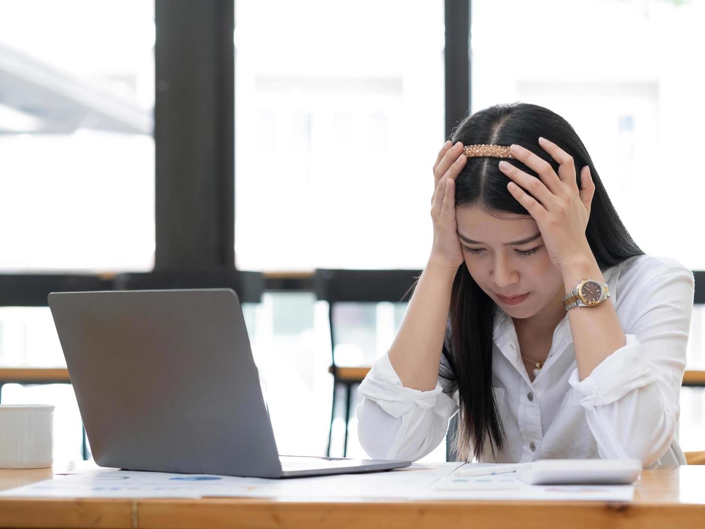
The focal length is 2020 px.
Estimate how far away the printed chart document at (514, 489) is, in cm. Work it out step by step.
Endpoints: (429, 487), (634, 489)
True size: about 22.2 cm
Size in the image = sqrt((634 - 429)^2 + (489 - 487)^2) = 205 px
Distance from the camera = focal length * true size / size in the image = 2020 * 22.2 / 205 = 218.8 cm
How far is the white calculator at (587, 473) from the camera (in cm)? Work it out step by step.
Endpoints: (518, 472), (641, 472)
True size: about 13.6 cm
Size in the image = 641 - 518 = 123 px
Distance from the camera = focal length * true size / size in the image = 2020 * 13.6 / 123 = 223.3 cm
